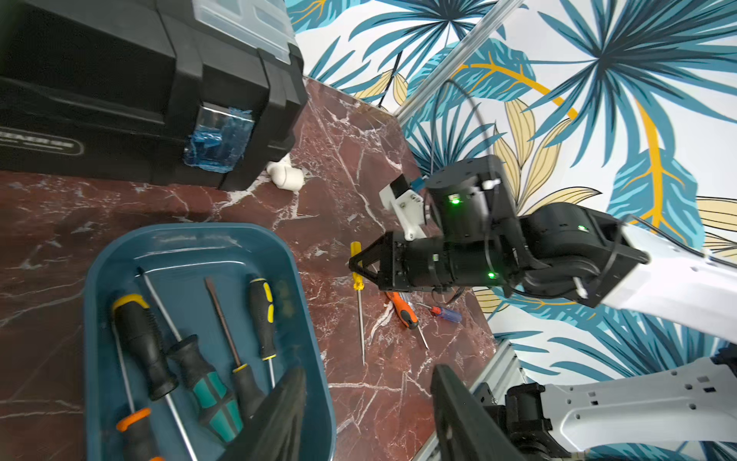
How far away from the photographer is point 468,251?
0.870 ft

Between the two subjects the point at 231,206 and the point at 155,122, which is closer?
the point at 155,122

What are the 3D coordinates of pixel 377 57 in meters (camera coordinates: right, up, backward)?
(0.025, 0.419, -0.669)

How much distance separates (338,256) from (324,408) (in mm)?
217

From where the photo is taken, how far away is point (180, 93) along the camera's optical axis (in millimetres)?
199

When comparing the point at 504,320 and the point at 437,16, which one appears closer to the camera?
the point at 437,16

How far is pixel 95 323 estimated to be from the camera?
0.568 ft

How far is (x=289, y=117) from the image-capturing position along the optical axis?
269mm

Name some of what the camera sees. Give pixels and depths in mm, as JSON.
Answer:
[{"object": "thin shaft", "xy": [361, 323], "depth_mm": 404}, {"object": "teal storage box", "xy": [191, 235], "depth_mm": 249}]

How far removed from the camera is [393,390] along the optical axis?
39.4 centimetres

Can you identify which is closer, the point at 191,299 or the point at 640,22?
the point at 191,299

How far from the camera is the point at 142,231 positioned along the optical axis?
0.698ft

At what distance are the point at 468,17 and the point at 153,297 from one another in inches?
33.83

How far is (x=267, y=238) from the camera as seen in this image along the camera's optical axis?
0.291m

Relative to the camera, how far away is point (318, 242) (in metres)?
0.416

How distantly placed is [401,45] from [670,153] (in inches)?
23.95

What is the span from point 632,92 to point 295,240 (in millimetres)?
719

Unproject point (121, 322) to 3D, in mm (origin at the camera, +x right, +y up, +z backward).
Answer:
(-204, -71, -213)
